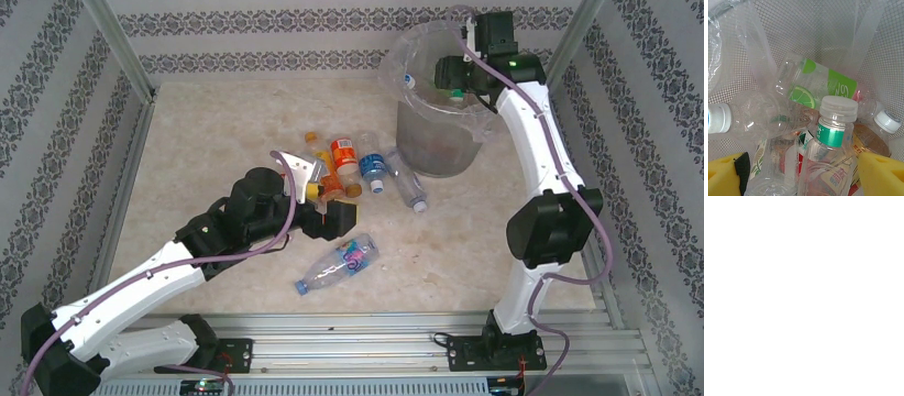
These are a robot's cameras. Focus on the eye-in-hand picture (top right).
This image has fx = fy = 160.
TCP to the white-capped bottle at (833, 135) along tool axis: 6.6 cm.
lateral correction for the white-capped bottle at (833, 135): Right 3.2 cm.
